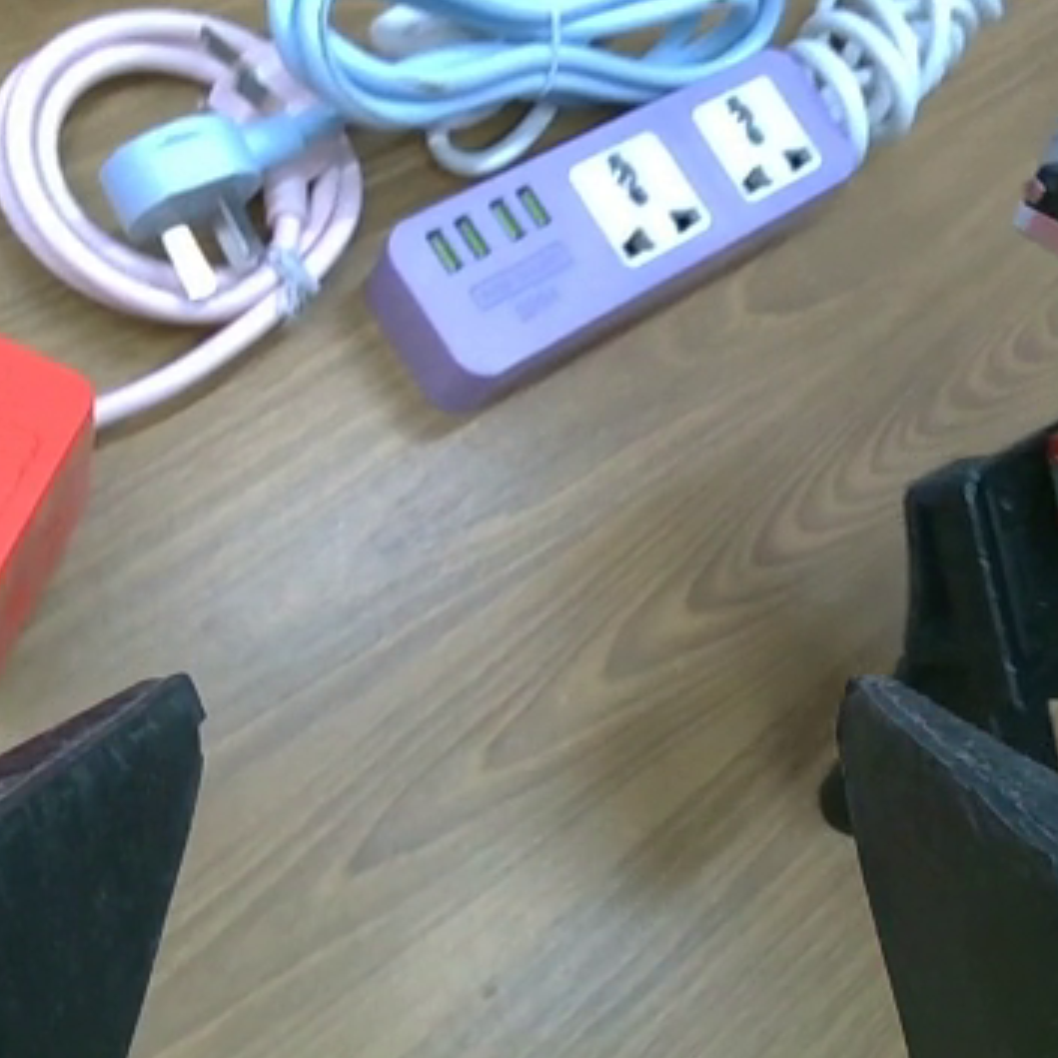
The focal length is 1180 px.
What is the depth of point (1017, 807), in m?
0.10
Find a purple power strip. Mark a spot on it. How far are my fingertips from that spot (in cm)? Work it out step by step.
Where the fingertips would meet: pixel (519, 699), depth ≈ 14.9 cm
Purple power strip: pixel (508, 277), depth ≈ 32.0 cm
Ahead = object depth - fingertip depth = 32.0 - 14.9 = 17.1 cm
Right of the fingertips ≈ -1.0 cm
Down from the fingertips ≈ -9.6 cm
Straight-line distance = sqrt(ahead^2 + right^2 + down^2) = sqrt(17.1^2 + (-1.0)^2 + (-9.6)^2) = 19.6 cm
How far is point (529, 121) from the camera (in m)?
0.36
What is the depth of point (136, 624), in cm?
29.0
